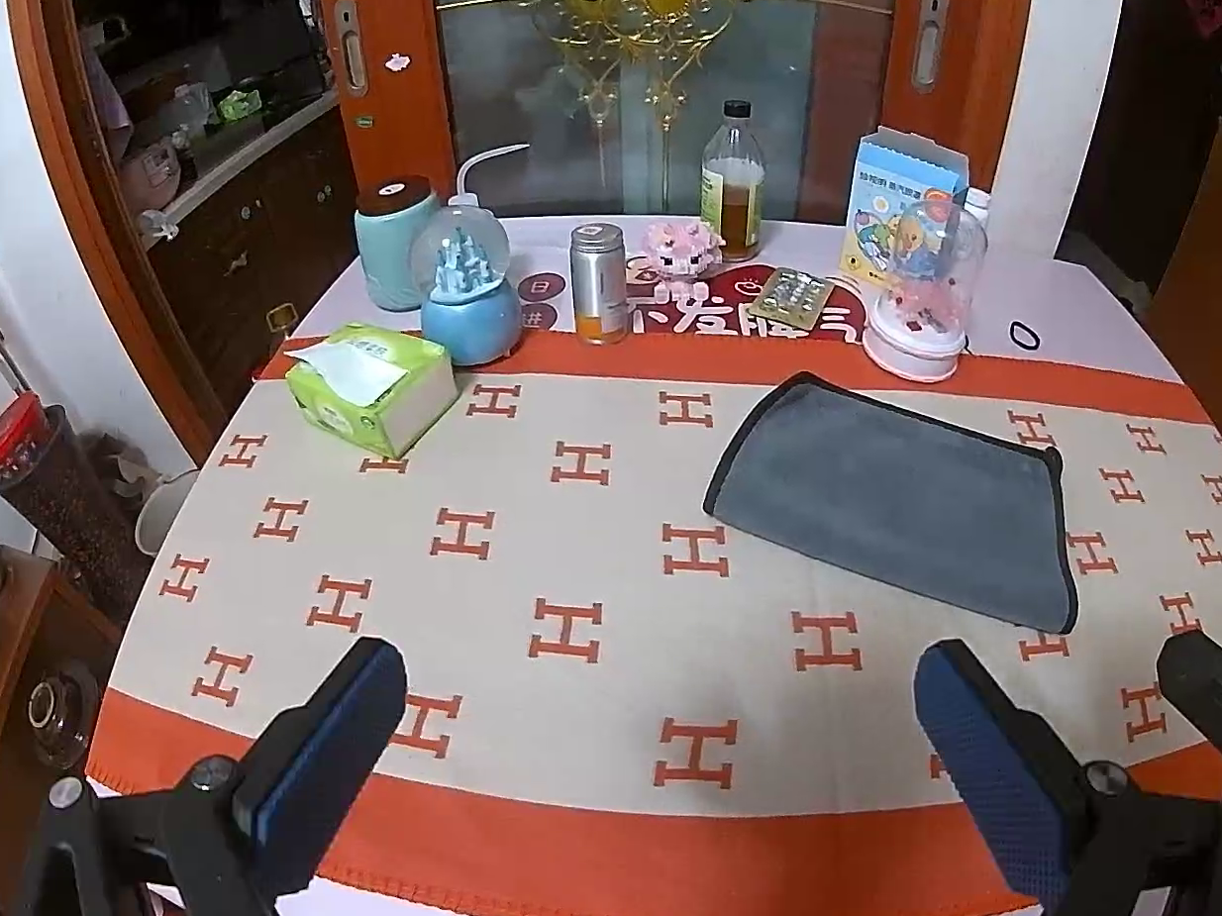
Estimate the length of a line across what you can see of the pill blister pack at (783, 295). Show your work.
Physical size ≈ 7.4 cm
Edge pixels: (761, 288), (823, 309)
Apparent size = √((823 - 761)² + (309 - 288)²) = 65 px
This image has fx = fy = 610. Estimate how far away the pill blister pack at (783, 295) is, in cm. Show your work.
Depth = focal length · physical size / apparent size = 610 · 7.4 / 65 = 69.4 cm
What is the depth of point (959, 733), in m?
0.09
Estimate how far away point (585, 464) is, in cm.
49.6
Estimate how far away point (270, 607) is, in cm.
39.9
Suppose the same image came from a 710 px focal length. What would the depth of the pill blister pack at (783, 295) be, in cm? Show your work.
Depth = focal length · physical size / apparent size = 710 · 7.4 / 65 = 80.8 cm
